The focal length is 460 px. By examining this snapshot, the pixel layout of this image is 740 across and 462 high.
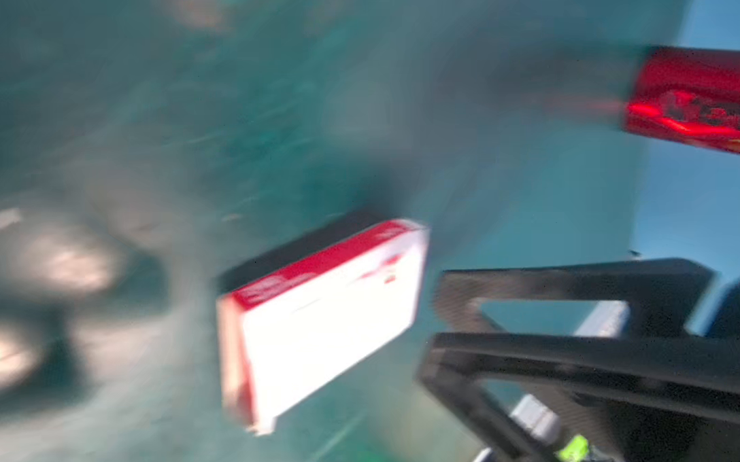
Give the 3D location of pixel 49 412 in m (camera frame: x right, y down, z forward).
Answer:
(-0.070, 0.038, 0.087)

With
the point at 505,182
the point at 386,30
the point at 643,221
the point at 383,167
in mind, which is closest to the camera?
the point at 386,30

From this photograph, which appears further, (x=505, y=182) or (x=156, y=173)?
(x=505, y=182)

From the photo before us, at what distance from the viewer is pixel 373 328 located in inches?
6.34

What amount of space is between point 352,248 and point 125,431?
8.0 cm

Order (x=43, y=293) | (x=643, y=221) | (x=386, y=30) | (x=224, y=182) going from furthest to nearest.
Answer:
(x=643, y=221) → (x=386, y=30) → (x=224, y=182) → (x=43, y=293)

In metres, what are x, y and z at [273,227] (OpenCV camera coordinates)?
(-0.027, 0.000, 0.123)

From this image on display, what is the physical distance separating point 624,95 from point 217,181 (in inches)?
10.95

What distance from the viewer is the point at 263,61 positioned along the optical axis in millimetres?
103

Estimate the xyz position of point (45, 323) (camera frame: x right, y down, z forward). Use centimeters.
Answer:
(-6.6, 1.8, 8.0)

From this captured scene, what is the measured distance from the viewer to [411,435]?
9.93 inches

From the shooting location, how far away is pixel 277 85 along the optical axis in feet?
0.35

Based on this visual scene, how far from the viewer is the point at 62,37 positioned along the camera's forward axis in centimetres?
6.7

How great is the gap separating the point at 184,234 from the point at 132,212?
1.5 centimetres

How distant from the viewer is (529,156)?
239mm

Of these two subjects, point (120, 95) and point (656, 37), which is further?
point (656, 37)

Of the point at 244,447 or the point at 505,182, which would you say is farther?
the point at 505,182

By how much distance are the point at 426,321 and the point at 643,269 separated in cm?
7.8

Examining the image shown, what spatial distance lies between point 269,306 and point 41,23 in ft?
0.26

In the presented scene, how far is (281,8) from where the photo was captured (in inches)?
4.00

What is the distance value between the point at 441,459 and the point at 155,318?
250mm

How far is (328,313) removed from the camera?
0.14 metres

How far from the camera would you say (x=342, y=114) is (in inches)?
5.11
